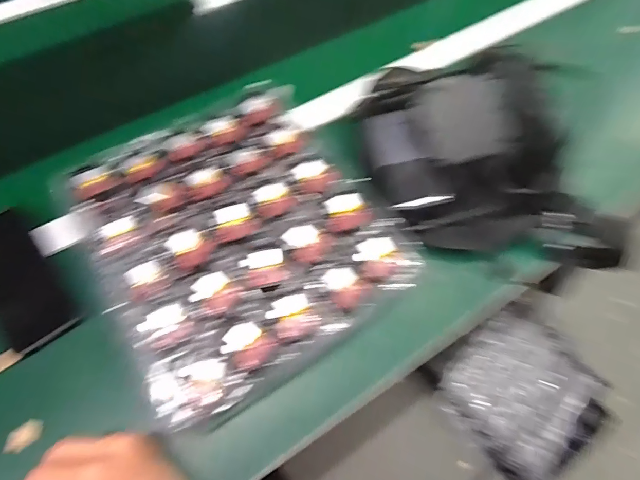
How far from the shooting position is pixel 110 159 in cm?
39.6

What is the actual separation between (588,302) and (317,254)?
110.6 centimetres

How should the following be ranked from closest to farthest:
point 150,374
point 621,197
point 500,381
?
point 150,374, point 500,381, point 621,197

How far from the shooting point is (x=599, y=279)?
1140 millimetres

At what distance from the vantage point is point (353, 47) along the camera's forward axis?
2.222 ft

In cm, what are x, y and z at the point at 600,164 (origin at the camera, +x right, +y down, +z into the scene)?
(87.3, -23.9, 130.2)

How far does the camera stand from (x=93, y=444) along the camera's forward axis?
0.877ft

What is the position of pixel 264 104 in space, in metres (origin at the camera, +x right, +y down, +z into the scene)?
(-0.066, -0.158, 0.445)

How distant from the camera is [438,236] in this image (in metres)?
0.438

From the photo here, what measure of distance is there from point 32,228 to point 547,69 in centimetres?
58.2

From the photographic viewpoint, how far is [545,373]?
103.1 centimetres

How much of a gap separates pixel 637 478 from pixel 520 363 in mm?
344

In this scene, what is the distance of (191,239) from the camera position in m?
0.361

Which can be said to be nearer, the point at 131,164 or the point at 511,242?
the point at 131,164

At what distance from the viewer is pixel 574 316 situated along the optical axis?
1.182 m

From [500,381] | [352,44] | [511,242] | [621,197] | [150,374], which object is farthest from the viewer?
[621,197]

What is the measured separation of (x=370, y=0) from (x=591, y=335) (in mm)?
1127

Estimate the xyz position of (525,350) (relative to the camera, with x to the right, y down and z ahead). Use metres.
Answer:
(0.519, 0.284, 1.043)

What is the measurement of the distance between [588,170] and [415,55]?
3.403 ft

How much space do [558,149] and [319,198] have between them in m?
0.247

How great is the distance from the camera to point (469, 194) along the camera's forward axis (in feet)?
1.393

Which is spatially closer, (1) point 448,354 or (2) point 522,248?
(2) point 522,248

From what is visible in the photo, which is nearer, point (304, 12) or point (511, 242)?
point (511, 242)
